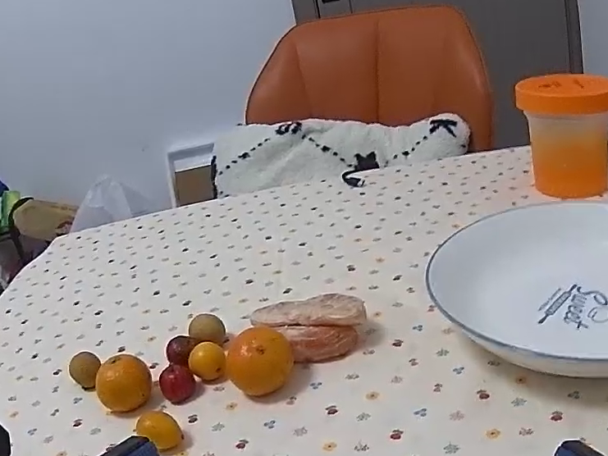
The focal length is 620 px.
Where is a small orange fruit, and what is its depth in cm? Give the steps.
Pixel: (259, 360)
Endpoints: (237, 387), (281, 334)
Size in pixels = √((281 − 237)² + (387 − 334)²) = 69 px
True size ≈ 4.1 cm
Depth = focal length × true size ÷ size in pixels = 620 × 4.1 ÷ 69 = 36.8 cm
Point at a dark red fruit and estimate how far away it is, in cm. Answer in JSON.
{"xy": [177, 382], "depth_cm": 37.4}
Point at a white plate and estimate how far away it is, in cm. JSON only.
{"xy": [569, 289], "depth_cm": 40.7}
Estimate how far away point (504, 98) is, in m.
1.816
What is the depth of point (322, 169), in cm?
101.2
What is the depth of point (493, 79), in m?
1.789
